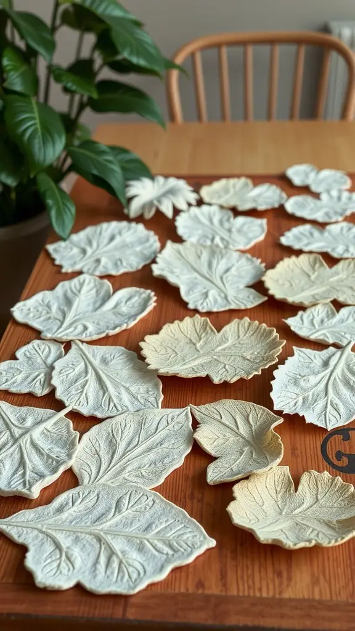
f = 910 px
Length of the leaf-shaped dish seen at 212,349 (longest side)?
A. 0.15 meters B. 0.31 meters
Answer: A
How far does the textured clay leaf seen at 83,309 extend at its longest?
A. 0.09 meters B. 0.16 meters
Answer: B
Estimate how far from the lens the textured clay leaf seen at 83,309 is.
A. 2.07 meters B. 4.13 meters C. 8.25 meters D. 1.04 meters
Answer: D
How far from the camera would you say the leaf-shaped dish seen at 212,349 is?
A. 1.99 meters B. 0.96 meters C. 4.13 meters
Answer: B
